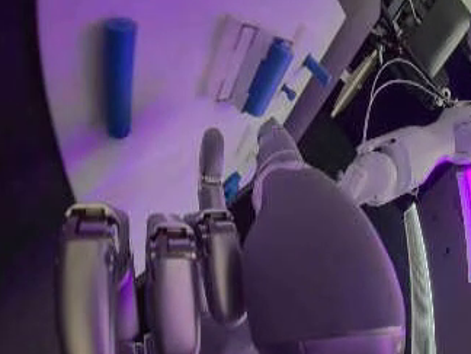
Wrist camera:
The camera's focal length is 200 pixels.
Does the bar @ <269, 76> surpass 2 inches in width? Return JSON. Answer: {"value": false}
